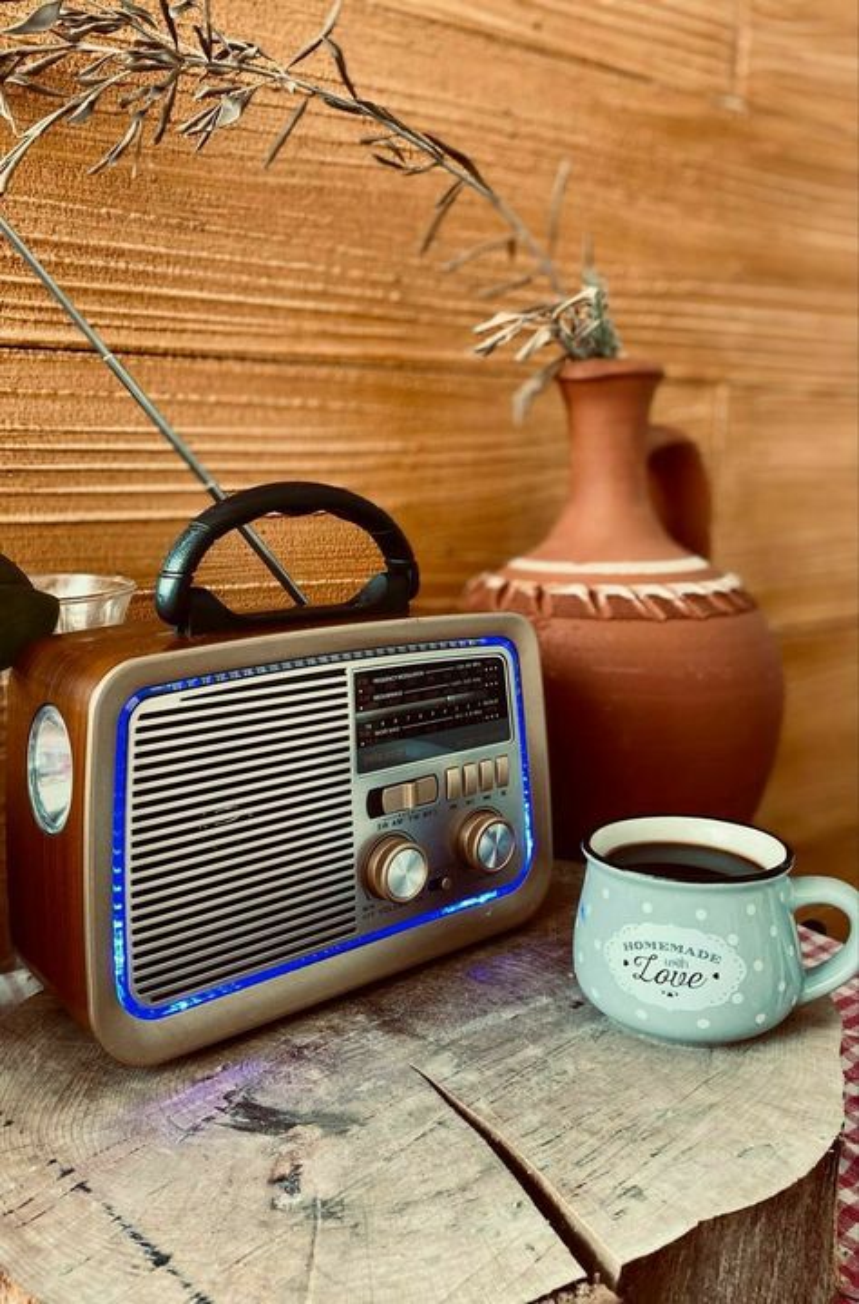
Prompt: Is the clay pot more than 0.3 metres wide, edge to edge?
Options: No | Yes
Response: No

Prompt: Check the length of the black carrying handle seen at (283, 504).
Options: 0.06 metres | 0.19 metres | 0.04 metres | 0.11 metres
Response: 0.11 metres

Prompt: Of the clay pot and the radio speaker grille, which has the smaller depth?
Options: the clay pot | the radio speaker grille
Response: the radio speaker grille

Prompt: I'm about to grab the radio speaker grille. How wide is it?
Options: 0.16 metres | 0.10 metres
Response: 0.10 metres

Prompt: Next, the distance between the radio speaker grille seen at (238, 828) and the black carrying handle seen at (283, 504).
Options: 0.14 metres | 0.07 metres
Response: 0.14 metres

